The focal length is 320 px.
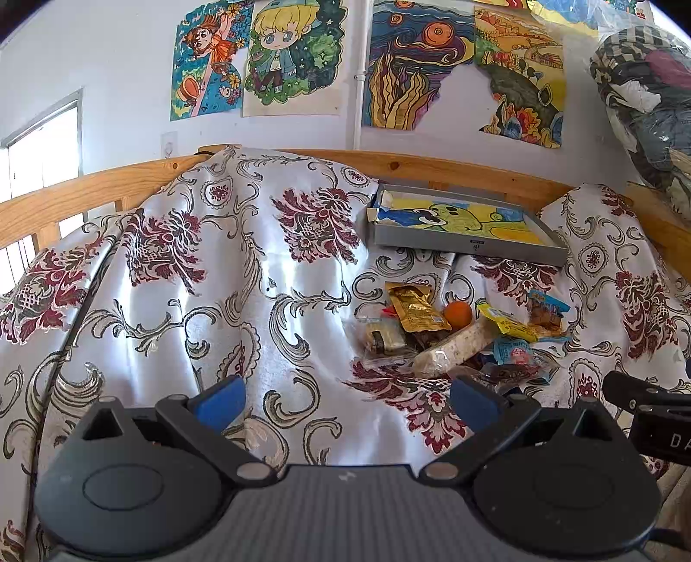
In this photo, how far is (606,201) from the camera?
0.490 metres

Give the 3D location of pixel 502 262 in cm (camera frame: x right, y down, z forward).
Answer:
(25.5, -6.3, 49.0)

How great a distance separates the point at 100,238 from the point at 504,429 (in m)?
0.428

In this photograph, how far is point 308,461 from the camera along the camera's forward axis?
0.212 metres

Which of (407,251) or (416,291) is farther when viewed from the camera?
(407,251)

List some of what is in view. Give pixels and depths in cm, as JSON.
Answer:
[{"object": "gold packet", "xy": [415, 306], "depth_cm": 40.1}, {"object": "shallow grey box", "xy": [466, 244], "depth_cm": 49.1}, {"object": "yellow bar", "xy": [509, 323], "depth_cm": 35.3}, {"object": "pale rice bar", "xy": [453, 347], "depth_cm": 32.4}, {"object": "wooden bed rail", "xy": [432, 167], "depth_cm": 67.1}]

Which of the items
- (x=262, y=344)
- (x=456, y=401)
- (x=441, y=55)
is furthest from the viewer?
(x=441, y=55)

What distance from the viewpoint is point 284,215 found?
1.560 ft

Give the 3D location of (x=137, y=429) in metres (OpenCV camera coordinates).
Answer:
(-0.055, 0.034, 0.065)

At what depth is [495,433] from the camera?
0.070 meters

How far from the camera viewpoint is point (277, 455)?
0.215 m

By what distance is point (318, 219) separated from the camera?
0.504m

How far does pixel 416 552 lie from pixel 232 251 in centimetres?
43.4

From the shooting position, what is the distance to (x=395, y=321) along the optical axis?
38.3 centimetres

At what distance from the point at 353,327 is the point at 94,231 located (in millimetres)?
383

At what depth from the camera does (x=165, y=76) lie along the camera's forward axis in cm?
66.3

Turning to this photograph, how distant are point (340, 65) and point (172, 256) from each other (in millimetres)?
629

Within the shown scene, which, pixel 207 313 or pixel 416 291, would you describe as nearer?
pixel 207 313
